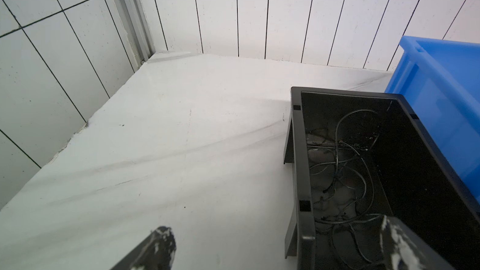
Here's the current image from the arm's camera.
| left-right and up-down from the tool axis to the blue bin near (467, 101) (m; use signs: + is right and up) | 0.154, 0.027 |
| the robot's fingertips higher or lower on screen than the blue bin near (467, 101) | lower |
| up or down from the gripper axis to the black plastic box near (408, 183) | down |
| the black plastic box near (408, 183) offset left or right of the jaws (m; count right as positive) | 0.130 |
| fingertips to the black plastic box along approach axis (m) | 0.080 |
